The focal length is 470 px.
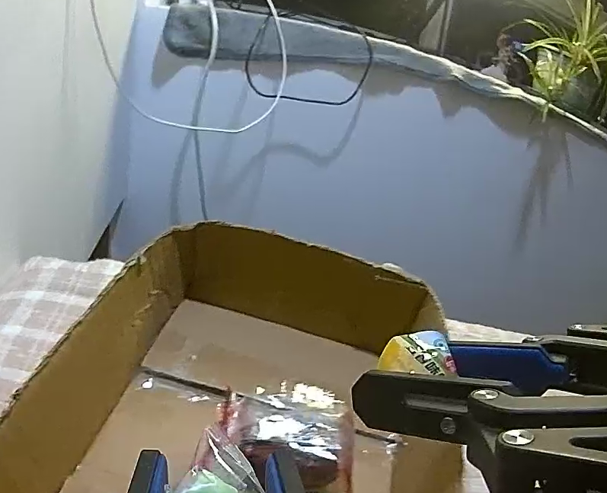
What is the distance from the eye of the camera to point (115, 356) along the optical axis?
0.720 ft

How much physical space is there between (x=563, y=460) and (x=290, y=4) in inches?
53.05

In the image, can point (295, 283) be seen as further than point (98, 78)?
No

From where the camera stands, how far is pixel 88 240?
552 millimetres

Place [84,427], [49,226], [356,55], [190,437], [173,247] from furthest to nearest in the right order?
[356,55] → [49,226] → [173,247] → [190,437] → [84,427]

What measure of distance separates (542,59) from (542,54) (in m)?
0.019

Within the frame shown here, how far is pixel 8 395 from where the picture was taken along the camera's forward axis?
0.207 meters

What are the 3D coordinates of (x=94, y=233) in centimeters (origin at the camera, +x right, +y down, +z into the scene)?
(-27.3, -2.4, 57.6)

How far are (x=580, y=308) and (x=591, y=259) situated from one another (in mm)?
125

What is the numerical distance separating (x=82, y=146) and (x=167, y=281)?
0.924 ft

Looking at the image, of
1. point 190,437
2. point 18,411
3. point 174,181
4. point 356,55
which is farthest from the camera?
point 174,181

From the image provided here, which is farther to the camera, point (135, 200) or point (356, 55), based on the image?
point (135, 200)

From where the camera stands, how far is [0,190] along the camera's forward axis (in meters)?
0.289

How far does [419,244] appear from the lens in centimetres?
81.9

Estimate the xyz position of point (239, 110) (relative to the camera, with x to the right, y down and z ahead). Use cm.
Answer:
(-8.9, -20.7, 68.8)

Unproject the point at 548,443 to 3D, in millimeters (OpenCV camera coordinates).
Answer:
(49, 34, 75)

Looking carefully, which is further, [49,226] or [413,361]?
[49,226]

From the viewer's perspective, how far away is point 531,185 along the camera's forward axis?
779 millimetres

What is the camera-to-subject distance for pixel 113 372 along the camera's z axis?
0.217m

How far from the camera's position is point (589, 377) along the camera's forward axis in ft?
0.446

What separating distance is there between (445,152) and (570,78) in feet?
0.895

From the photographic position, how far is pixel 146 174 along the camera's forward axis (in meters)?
0.721

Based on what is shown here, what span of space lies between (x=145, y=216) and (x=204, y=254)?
1.621 feet
